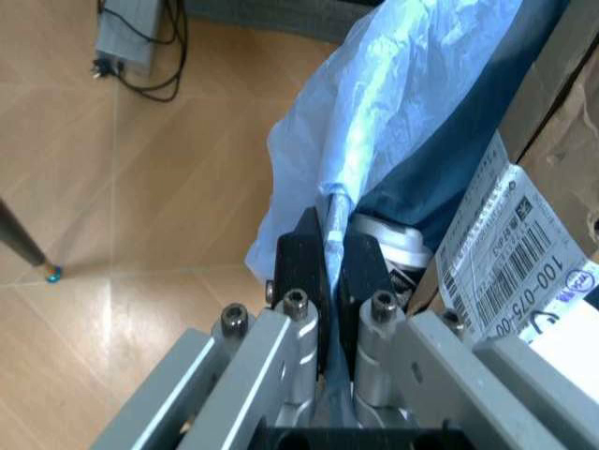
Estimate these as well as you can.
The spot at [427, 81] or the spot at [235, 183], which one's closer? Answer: The spot at [427, 81]
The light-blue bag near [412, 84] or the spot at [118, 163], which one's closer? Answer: The light-blue bag near [412, 84]
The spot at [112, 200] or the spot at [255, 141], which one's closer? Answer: The spot at [112, 200]
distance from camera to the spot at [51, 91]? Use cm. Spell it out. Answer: Seventy-nine centimetres
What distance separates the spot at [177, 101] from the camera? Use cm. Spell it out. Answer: Eighty-eight centimetres
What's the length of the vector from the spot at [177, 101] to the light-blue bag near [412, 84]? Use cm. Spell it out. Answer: Eighty-nine centimetres
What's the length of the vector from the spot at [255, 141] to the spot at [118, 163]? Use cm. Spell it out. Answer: Thirty-eight centimetres
